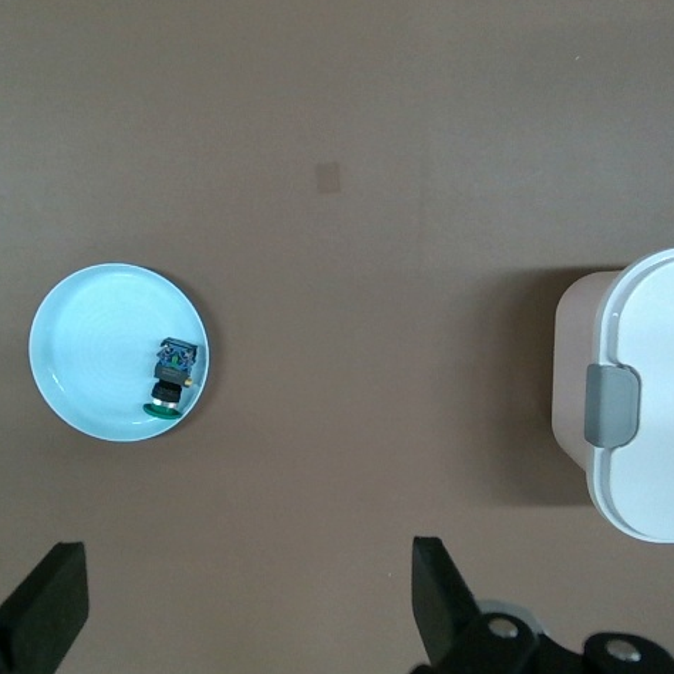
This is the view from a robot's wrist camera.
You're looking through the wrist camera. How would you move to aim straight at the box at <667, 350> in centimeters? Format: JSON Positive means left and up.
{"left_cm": -29.7, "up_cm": 3.3}
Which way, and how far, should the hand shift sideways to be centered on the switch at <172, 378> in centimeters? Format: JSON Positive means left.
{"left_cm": 10.4}
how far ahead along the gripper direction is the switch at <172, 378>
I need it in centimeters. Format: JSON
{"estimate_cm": 38.4}
